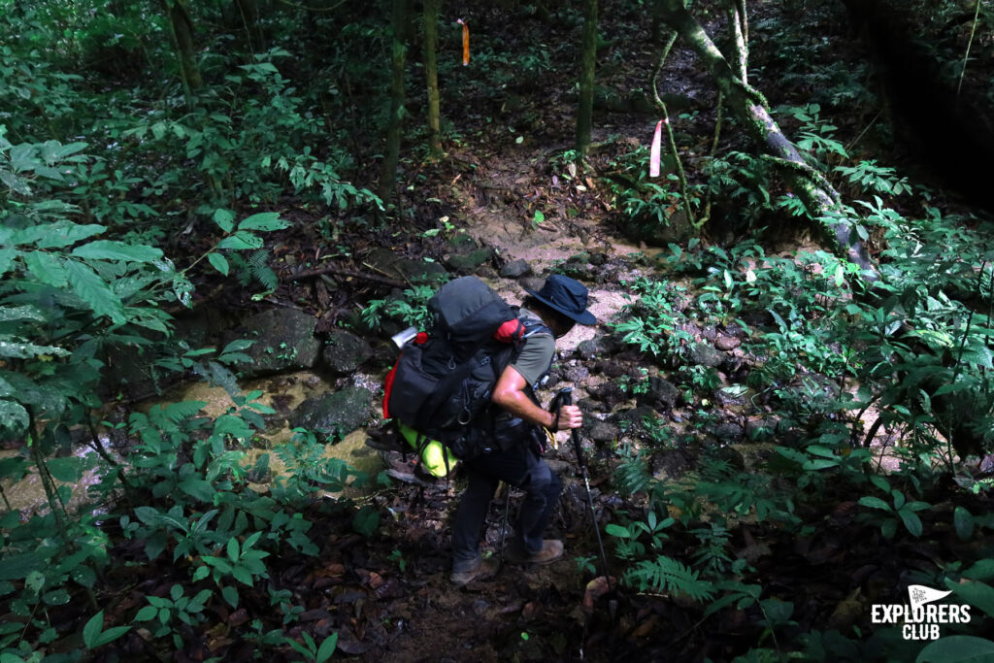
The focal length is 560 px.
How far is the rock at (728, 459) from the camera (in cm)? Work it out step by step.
Edges: (714, 452), (745, 464)
Physical span ≈ 27.9 cm
Span in the image = √((745 − 714)² + (464 − 452)²) = 33 px
Depth = focal length × physical span ÷ span in the image = 560 × 27.9 ÷ 33 = 473.5 cm
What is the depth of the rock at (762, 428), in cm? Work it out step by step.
Edges: (745, 428), (776, 428)
Physical span ≈ 28.5 cm
Span in the image = 776 − 745 = 31 px
Depth = focal length × physical span ÷ span in the image = 560 × 28.5 ÷ 31 = 514.8 cm
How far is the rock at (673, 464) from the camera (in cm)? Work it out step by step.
Edges: (651, 464), (691, 464)
Physical span ≈ 33.7 cm
Span in the image = 691 − 651 = 40 px
Depth = focal length × physical span ÷ span in the image = 560 × 33.7 ÷ 40 = 471.8 cm
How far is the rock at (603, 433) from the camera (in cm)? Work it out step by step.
Edges: (586, 431), (619, 431)
Physical span ≈ 31.2 cm
Span in the image = 619 − 586 = 33 px
Depth = focal length × physical span ÷ span in the image = 560 × 31.2 ÷ 33 = 529.5 cm
